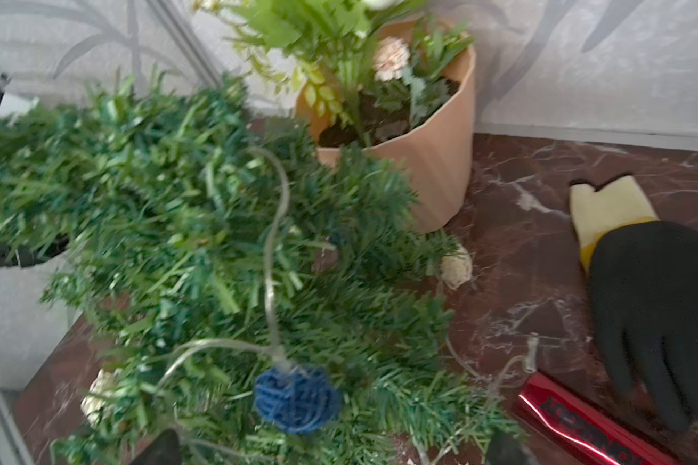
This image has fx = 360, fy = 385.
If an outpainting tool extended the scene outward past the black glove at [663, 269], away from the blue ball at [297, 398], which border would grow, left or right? Right.
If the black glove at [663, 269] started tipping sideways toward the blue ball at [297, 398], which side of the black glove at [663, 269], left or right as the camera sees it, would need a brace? Left.
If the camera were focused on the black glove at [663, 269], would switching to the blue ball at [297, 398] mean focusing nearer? Yes.
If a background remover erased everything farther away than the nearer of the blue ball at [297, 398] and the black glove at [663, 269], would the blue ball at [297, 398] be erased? No.
